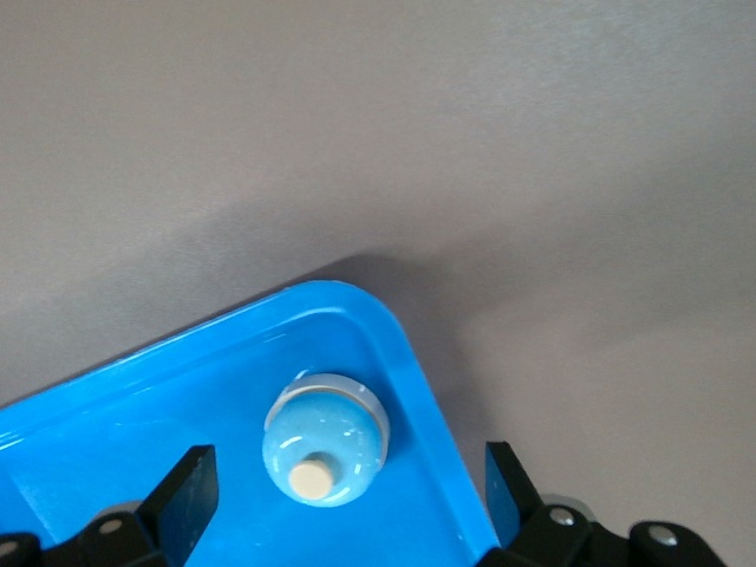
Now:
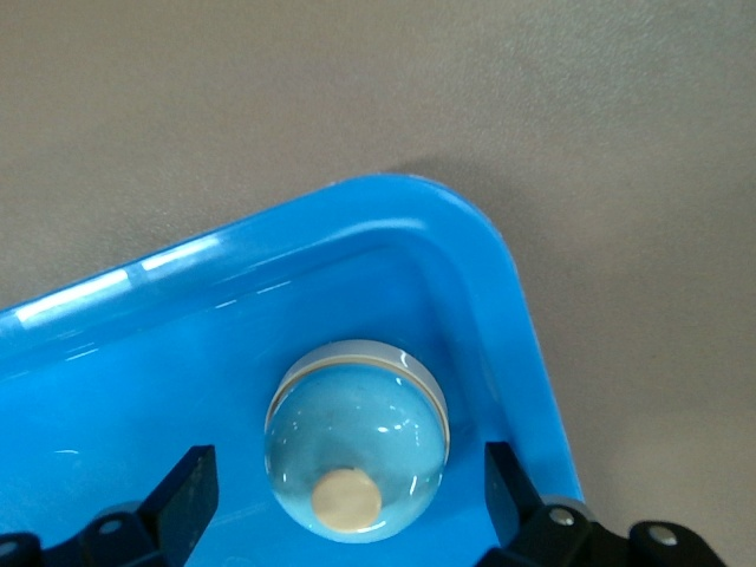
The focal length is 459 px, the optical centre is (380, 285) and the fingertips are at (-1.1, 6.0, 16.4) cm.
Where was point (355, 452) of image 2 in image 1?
[317, 449]
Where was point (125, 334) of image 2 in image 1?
[171, 374]
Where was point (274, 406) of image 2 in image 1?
[271, 417]
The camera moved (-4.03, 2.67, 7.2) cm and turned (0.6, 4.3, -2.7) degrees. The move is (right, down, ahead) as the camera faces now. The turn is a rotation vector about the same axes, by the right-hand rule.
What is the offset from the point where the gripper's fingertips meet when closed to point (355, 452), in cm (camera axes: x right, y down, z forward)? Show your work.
Match in image 1: (317, 449)
Lens distortion: small
Corrected for the turn = (317, 449) rotated by (-0.6, -4.3, 2.7) degrees = (273, 453)
Parallax in x = 273 - 355 = -82 px
Pixels from centre = 273 - 380 = -107 px
Depth = (focal length * move right - pixels from centre * move ahead) / parallax = (459 * (-4.03) - (-107) * 7.2) / (-82) = (-1849.77 - (-770.4)) / (-82) = -1079.37 / (-82) = 13.2 cm
Right of the camera = (x - centre x) * depth / focal length = (355 - 380) * 13.2 / 459 = -0.7 cm
Down from the camera = (y - centre y) * depth / focal length = (452 - 285) * 13.2 / 459 = 4.8 cm
From the fingertips = (right, down, depth) - fingertips = (-0.7, 4.8, 13.2) - (-1.1, 6.0, 16.4) = (0.4, -1.2, -3.2) cm
Between the fingers? maybe
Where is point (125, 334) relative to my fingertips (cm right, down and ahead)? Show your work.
Match in image 1: (171, 374)
Lens distortion: small
Corrected for the turn = (171, 374) rotated by (-0.6, -4.3, 2.7) degrees = (123, 371)
Parallax in y = 371 - 334 = 37 px
Pixels from centre = 371 - 285 = 86 px
Depth = (focal length * move down - pixels from centre * move ahead) / parallax = (459 * 2.67 - 86 * 7.2) / 37 = (1225.53 - 619.2) / 37 = 606.33 / 37 = 16.4 cm
Right of the camera = (x - centre x) * depth / focal length = (125 - 380) * 16.4 / 459 = -9.1 cm
Down from the camera = (y - centre y) * depth / focal length = (334 - 285) * 16.4 / 459 = 1.8 cm
From the fingertips = (right, down, depth) - fingertips = (-9.1, 1.8, 16.4) - (-1.1, 6.0, 16.4) = (-8.0, -4.2, 0.0) cm
Between the fingers? no
